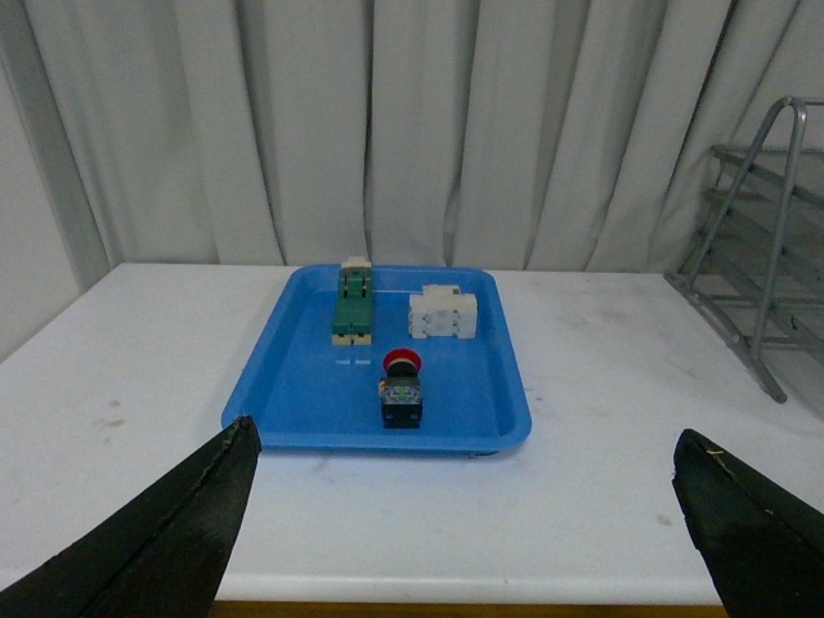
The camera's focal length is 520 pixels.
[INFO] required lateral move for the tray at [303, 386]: left
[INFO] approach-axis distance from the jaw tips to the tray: 33.6 centimetres
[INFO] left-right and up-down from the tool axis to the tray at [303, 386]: 11.8 centimetres left; 25.2 centimetres down
